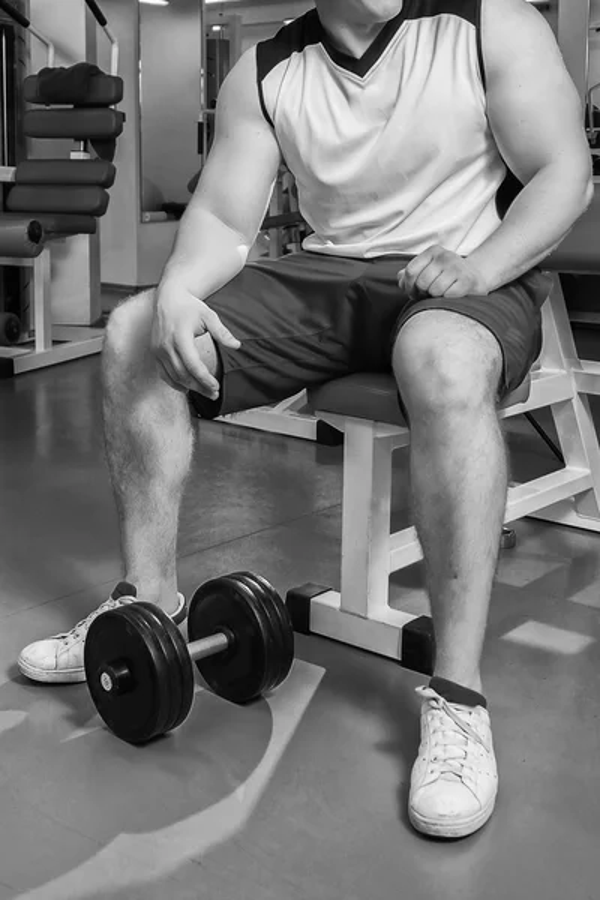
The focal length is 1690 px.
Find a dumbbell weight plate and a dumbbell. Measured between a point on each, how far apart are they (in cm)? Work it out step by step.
Dumbbell weight plate: pixel (143, 668), depth ≈ 209.4 cm
Dumbbell: pixel (167, 662), depth ≈ 208.2 cm
Offset in the image plane ≈ 3.2 cm
Depth offset = 209.4 - 208.2 = 1.2 cm
Distance = √(offset in the image plane² + depth offset²) = √(3.2² + 1.2²) = 3.4 cm
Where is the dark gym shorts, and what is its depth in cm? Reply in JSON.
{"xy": [347, 324], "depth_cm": 232.5}
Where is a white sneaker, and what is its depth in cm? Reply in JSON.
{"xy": [72, 644], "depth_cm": 231.9}
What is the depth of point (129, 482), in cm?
230.8
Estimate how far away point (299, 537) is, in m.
2.964
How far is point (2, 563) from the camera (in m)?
2.792
